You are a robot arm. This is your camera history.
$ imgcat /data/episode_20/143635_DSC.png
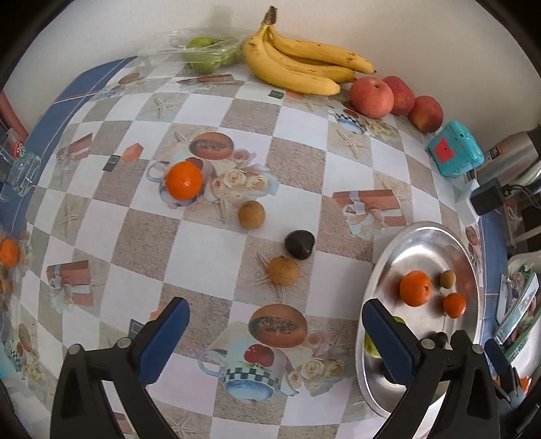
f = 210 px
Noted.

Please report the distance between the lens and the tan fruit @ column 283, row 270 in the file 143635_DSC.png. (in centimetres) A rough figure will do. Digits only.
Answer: 16
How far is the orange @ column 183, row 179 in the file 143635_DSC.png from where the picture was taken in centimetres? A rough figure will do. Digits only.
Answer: 17
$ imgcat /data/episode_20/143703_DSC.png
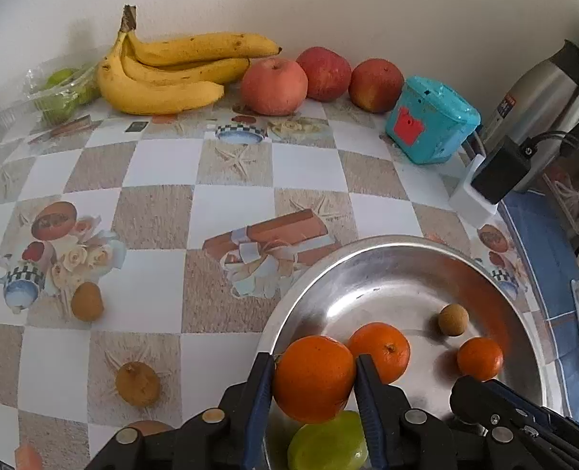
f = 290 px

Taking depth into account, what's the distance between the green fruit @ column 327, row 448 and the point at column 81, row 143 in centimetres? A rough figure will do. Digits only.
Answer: 35
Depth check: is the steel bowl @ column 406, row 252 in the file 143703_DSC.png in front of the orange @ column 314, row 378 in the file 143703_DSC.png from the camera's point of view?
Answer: no
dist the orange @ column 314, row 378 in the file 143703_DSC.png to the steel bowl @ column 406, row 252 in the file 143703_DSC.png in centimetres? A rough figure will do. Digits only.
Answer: 14
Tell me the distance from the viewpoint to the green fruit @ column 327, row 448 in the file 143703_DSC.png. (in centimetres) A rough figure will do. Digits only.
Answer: 11
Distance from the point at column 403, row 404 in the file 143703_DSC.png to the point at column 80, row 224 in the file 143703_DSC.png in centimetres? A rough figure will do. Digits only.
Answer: 25
